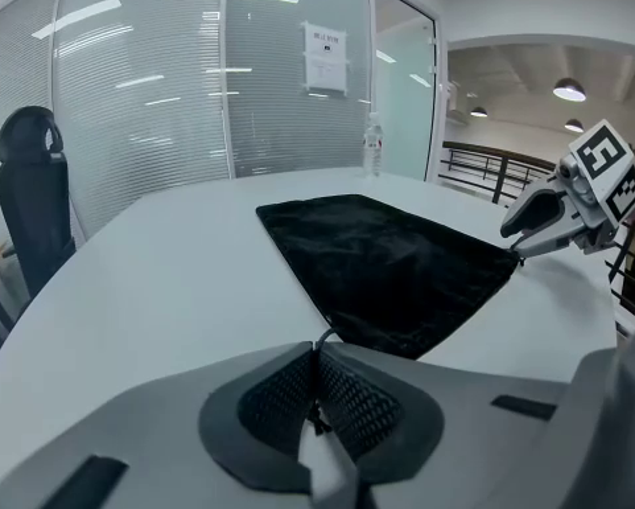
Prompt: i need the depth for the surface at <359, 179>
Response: ~66.3 centimeters

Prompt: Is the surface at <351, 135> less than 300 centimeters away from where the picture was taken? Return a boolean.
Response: True

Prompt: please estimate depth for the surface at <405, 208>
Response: ~39.0 centimeters

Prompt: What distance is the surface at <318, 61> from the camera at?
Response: ~99.9 centimeters

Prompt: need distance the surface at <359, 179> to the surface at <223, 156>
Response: ~89.2 centimeters

